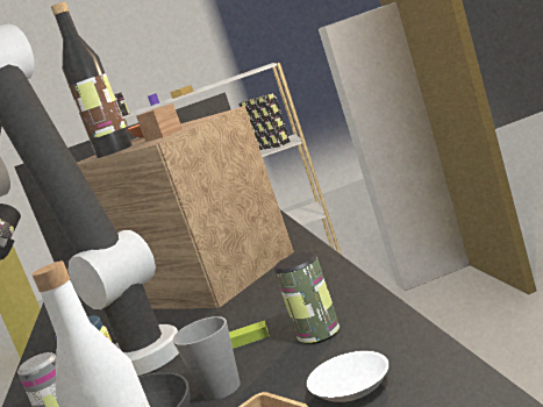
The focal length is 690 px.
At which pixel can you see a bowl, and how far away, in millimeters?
(348, 376), 877 millimeters

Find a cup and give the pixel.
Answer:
[209, 356]

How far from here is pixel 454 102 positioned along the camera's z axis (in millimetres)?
2804

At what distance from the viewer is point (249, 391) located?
932mm

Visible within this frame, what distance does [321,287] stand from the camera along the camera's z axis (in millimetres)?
997

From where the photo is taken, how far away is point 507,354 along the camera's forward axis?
2415 mm

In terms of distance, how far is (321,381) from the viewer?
869 mm

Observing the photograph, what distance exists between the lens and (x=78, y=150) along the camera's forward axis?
2115mm

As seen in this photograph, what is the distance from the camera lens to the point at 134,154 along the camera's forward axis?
4.147ft

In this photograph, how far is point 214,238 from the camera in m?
1.30
